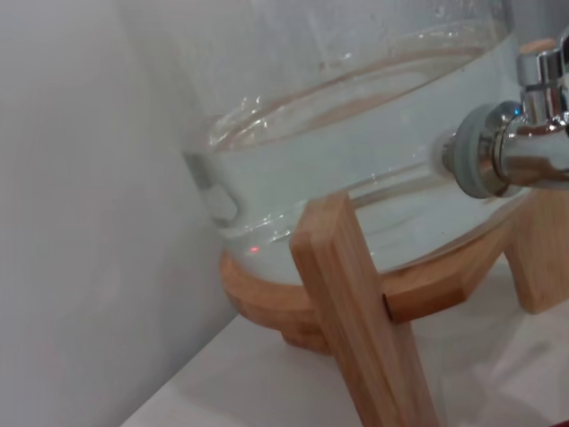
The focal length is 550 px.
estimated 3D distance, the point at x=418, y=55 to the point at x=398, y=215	5.5 centimetres.
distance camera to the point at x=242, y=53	19.9 centimetres.
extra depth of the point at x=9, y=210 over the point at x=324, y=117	12.1 centimetres.
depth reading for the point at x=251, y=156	19.5 centimetres.
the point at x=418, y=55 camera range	17.5 centimetres.
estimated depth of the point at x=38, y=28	31.7 centimetres.
